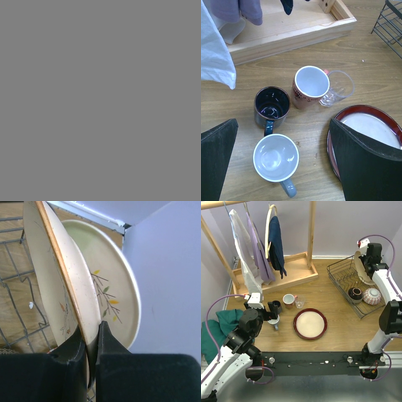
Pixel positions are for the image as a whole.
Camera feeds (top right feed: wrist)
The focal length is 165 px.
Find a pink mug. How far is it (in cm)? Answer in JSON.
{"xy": [310, 85], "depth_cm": 36.0}
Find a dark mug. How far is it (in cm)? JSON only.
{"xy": [272, 104], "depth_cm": 34.5}
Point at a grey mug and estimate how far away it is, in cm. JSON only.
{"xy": [276, 157], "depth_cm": 31.6}
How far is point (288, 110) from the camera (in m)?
0.280
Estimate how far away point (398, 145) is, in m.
0.377
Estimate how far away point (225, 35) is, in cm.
40.0
